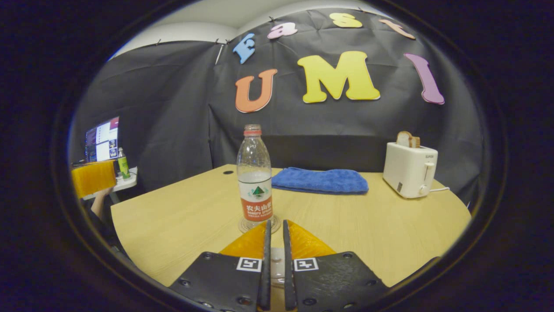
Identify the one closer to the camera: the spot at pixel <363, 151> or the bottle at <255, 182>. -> bottle at <255, 182>
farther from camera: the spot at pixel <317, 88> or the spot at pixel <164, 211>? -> spot at pixel <317, 88>
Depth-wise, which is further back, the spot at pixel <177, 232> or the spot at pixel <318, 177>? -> spot at pixel <318, 177>
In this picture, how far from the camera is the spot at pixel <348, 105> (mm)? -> 565
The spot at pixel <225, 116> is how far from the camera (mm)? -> 997
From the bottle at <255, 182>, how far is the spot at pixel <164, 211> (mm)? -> 337
